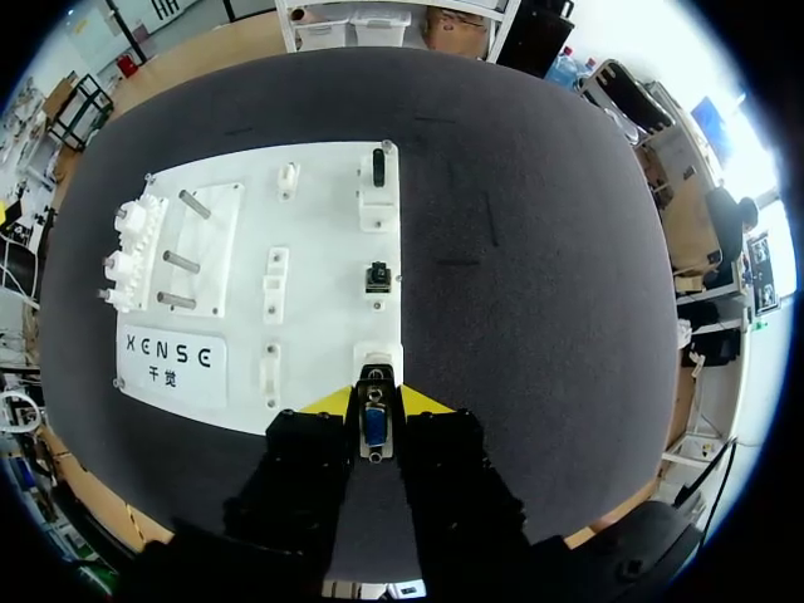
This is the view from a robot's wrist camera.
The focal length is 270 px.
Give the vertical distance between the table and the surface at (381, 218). Around 1.6 cm
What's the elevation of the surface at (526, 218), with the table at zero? Around 0.0 cm
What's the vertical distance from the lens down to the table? Around 19.9 cm
